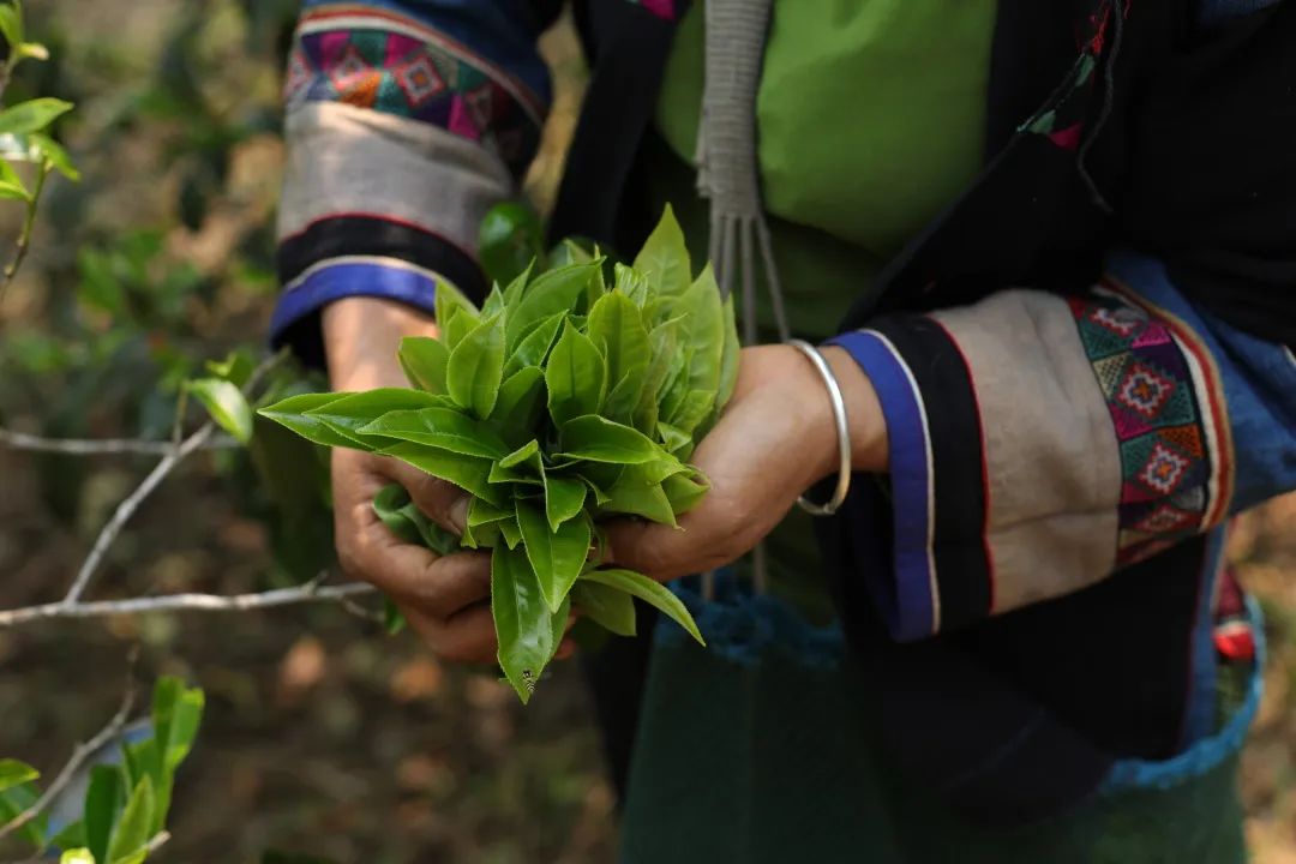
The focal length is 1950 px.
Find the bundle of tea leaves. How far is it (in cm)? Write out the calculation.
Location: (553, 432)
Opposite edges: (441, 552), (685, 253)
Size in pixels = √((685 - 441)² + (552 - 253)²) = 386 px
Physical size ≈ 13.4 cm
Depth = focal length × physical size / size in pixels = 1950 × 13.4 / 386 = 67.7 cm
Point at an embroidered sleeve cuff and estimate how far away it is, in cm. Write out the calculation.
Location: (924, 481)
Opposite edges: (911, 318), (935, 631)
Size in pixels = √((935 - 911)² + (631 - 318)²) = 314 px
Physical size ≈ 12.3 cm
Depth = focal length × physical size / size in pixels = 1950 × 12.3 / 314 = 76.4 cm
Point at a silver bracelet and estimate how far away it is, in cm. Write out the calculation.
Location: (840, 432)
Opposite edges: (819, 348), (837, 510)
Size in pixels = √((837 - 819)² + (510 - 348)²) = 163 px
Physical size ≈ 6.2 cm
Depth = focal length × physical size / size in pixels = 1950 × 6.2 / 163 = 74.2 cm
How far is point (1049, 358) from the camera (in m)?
0.769
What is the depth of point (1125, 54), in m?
0.732
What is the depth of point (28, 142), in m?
0.767
